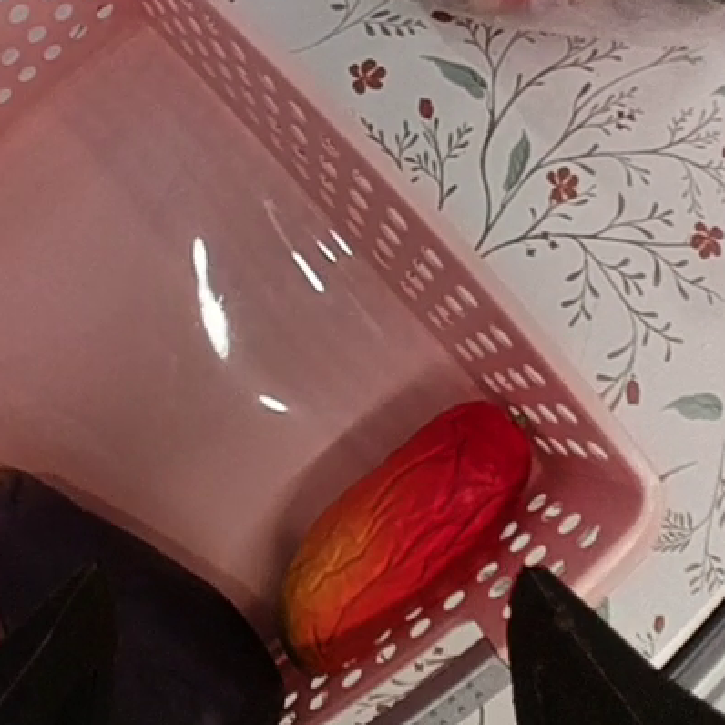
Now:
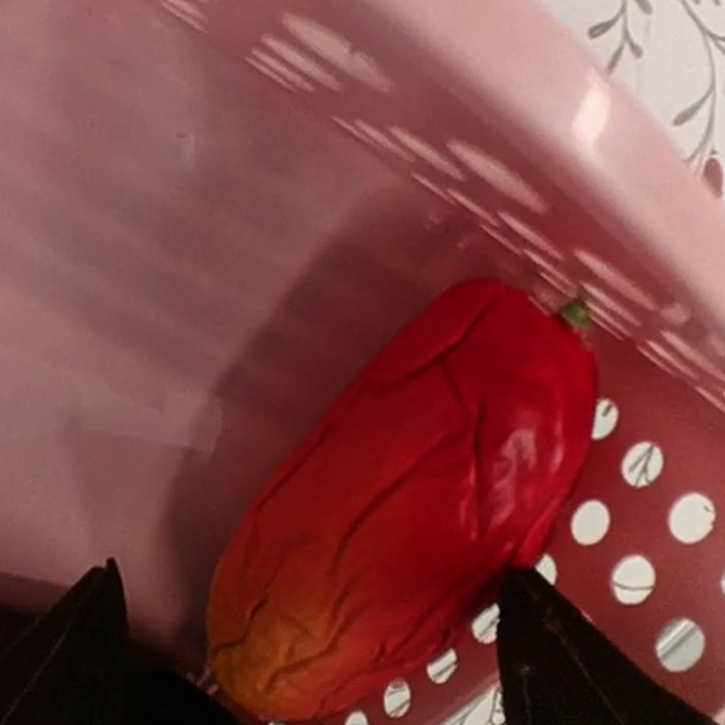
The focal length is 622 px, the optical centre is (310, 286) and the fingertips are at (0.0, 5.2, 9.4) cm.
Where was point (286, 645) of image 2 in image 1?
[339, 551]
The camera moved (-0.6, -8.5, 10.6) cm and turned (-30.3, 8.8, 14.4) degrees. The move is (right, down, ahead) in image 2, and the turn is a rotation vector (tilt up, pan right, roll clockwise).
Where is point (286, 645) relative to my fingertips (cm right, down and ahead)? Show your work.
Match in image 1: (339, 551)
Lens distortion: significant, but it mostly cancels in the depth
Without the rotation = (339, 551) rotated by (30.3, -8.8, -14.4) degrees = (264, 207)
Parallax in y = 207 - 645 = -438 px
Pixels from centre = 207 - 286 = -79 px
Depth = (focal length × move down - pixels from centre × move ahead) / parallax = (622 × (-8.5) - (-79) × 10.6) / (-438) = (-5287 - (-837.4)) / (-438) = -4449.6 / (-438) = 10.2 cm
Right of the camera ≈ -0.4 cm
Down from the camera ≈ 6.7 cm
From the fingertips = (right, down, depth) - fingertips = (-0.4, 6.7, 10.2) - (0.0, 5.2, 9.4) = (-0.4, 1.5, 0.8) cm
Is that point where the fingertips would close? maybe
